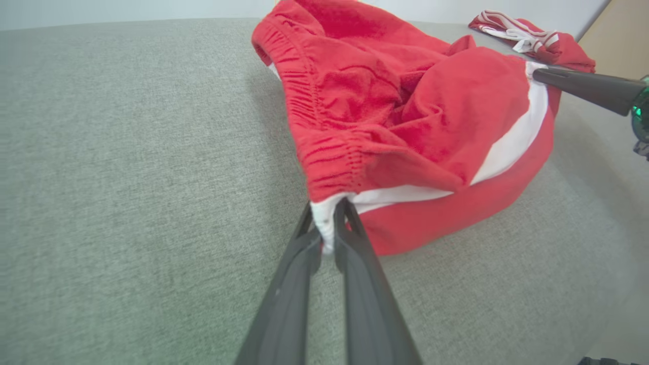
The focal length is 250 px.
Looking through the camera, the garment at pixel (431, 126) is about 0.15 meters away.
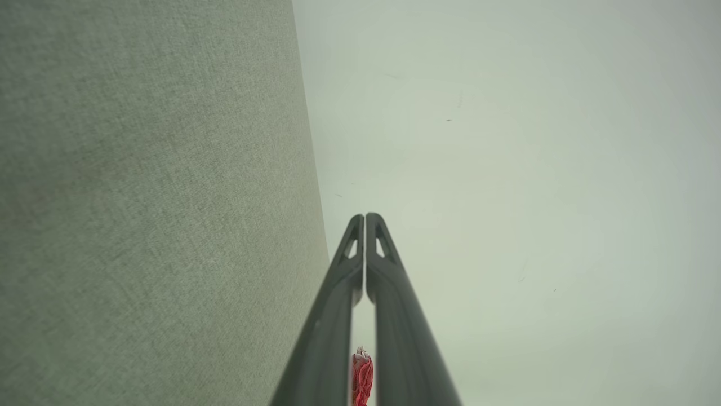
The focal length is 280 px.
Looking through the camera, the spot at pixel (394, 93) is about 0.44 meters away.
